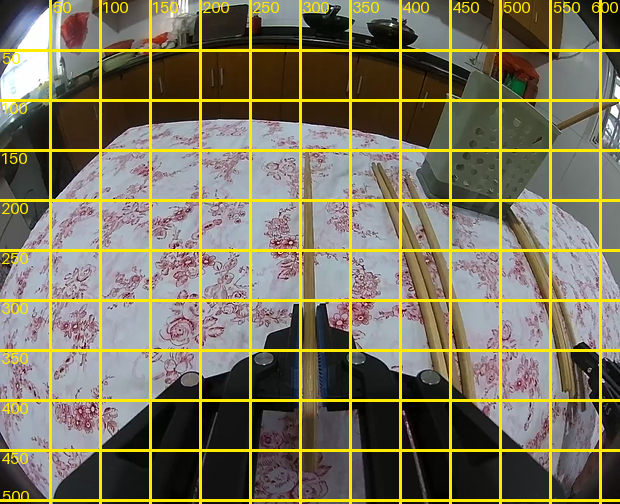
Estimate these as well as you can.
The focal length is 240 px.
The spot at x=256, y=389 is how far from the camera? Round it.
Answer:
Approximately 6 centimeters
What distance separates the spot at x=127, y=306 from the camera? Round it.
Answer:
Approximately 12 centimeters
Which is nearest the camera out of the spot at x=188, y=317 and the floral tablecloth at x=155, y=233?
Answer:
The spot at x=188, y=317
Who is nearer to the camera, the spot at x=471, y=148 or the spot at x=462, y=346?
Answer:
The spot at x=462, y=346
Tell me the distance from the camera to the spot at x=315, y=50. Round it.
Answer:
Approximately 92 centimeters
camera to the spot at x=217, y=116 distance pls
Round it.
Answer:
Approximately 123 centimeters
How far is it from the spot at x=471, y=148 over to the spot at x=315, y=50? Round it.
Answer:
Approximately 121 centimeters
